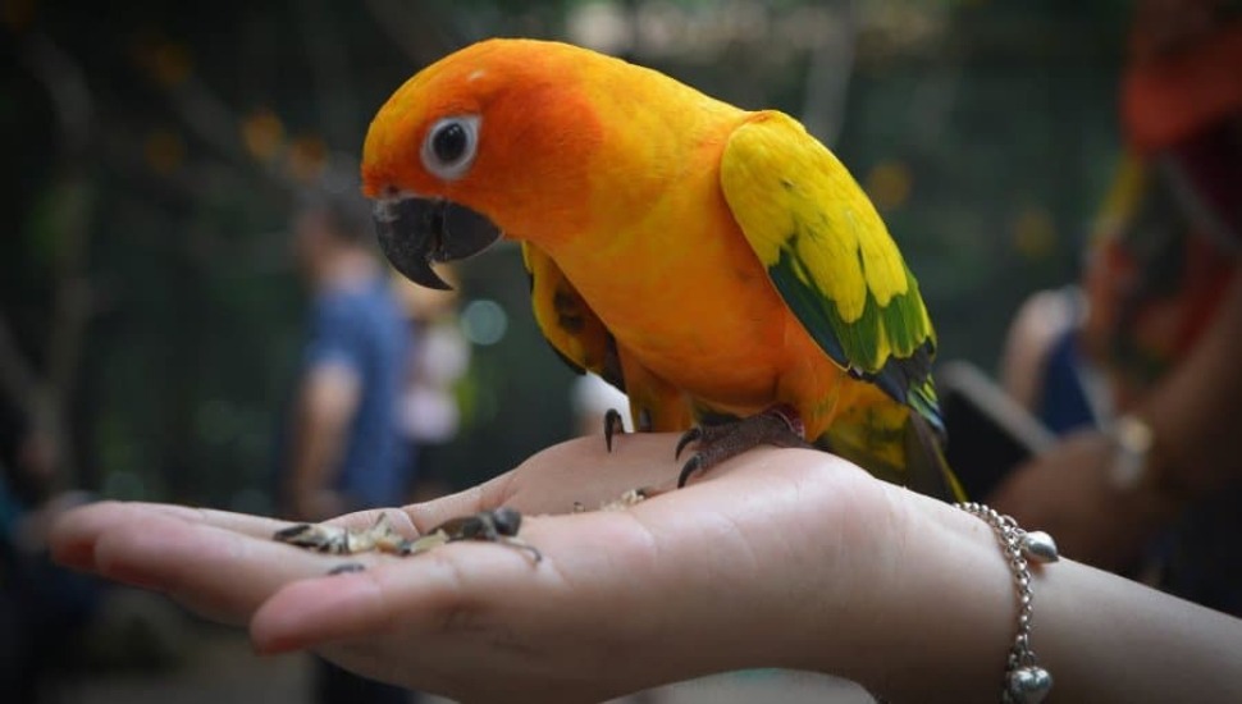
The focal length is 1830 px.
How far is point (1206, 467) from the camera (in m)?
0.57
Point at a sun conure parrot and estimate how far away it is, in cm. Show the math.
Location: (670, 250)
Edges: (398, 91), (941, 424)
Size in the image = √((941 - 398)² + (424 - 91)²) = 637 px
Real size ≈ 17.5 cm
Distance from the camera = focal length · real size / size in the image = 1830 · 17.5 / 637 = 50.3 cm
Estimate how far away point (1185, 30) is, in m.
0.58
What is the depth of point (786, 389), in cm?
52.4
